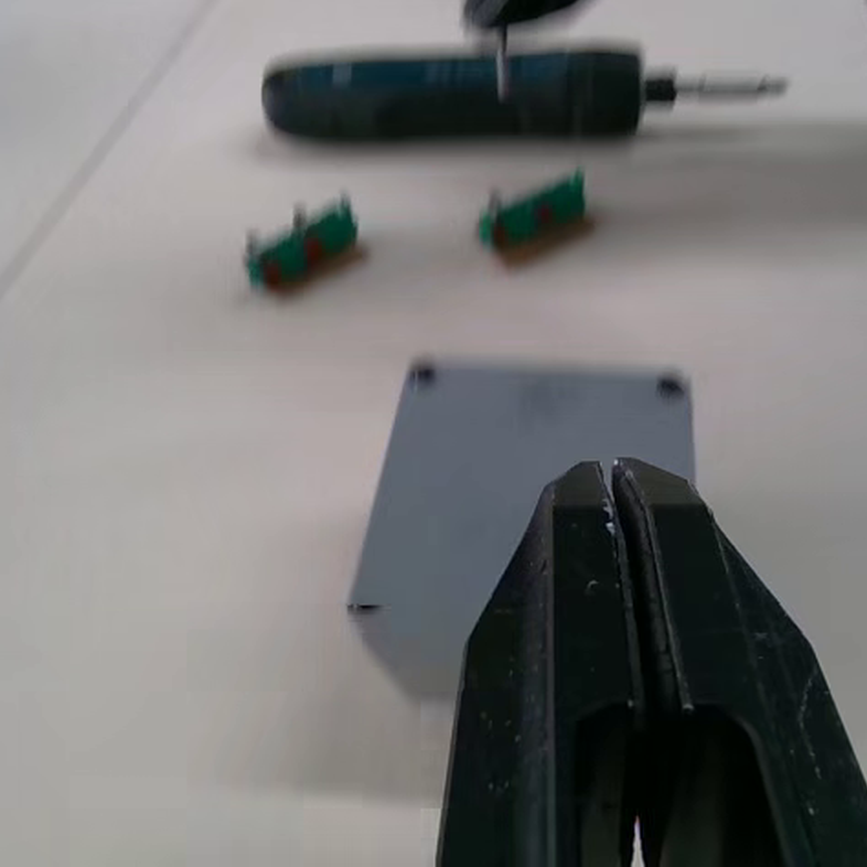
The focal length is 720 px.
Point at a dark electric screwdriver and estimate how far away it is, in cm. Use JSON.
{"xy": [593, 90], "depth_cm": 31.2}
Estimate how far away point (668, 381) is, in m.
0.192
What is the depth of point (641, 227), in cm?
30.7
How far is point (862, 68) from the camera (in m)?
0.369
